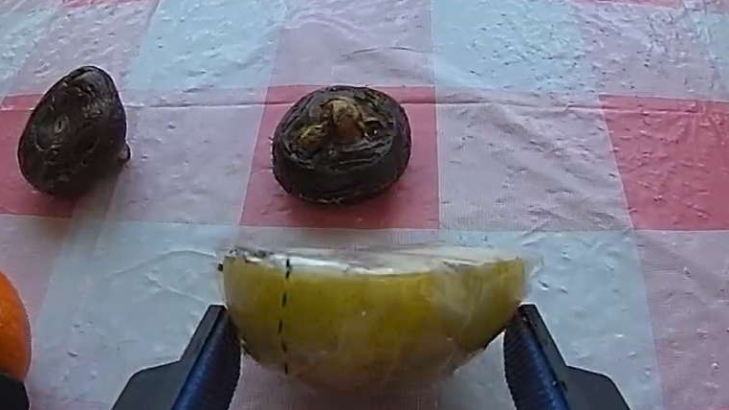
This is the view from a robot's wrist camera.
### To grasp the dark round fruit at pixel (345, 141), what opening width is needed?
Looks like 38 millimeters.

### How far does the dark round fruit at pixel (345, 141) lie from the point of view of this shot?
The dark round fruit at pixel (345, 141) sits about 155 millimeters away.

